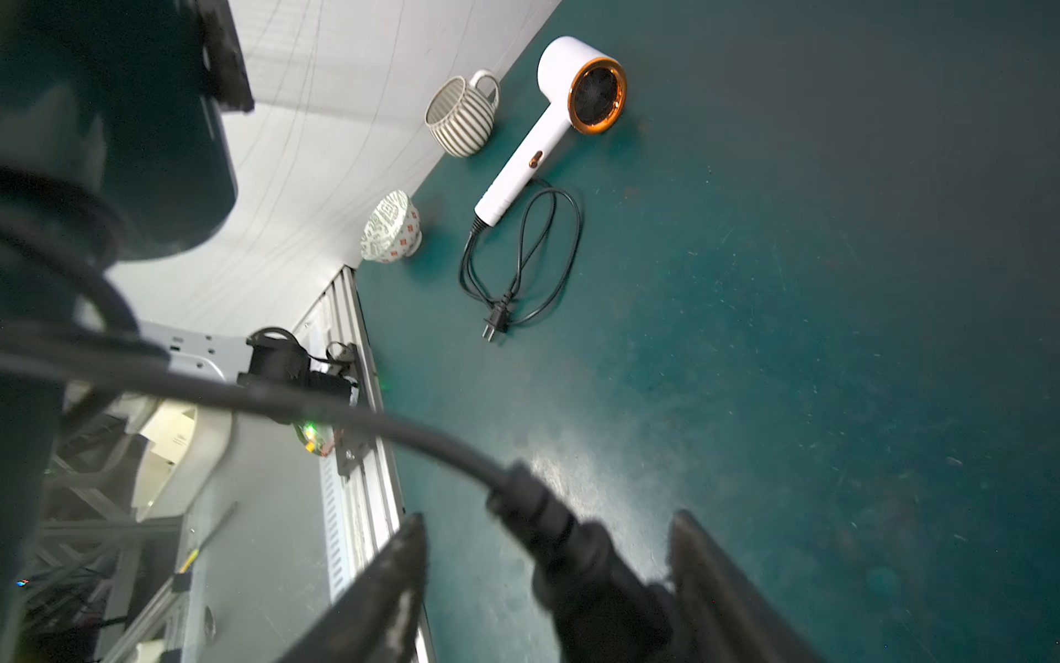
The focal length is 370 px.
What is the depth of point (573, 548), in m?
0.086
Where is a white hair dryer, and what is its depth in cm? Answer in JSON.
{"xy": [579, 77], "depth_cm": 42.3}
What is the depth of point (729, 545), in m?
0.252
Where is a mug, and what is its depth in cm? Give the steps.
Pixel: (458, 118)
Opposite edges: (435, 95), (493, 124)
Span in the image = sqrt((493 - 435)**2 + (124 - 95)**2) = 65 px
True span ~ 11.0 cm
Distance from the camera = focal length * true span / span in the image = 370 * 11.0 / 65 = 62.6 cm
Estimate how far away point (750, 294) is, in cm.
30.3
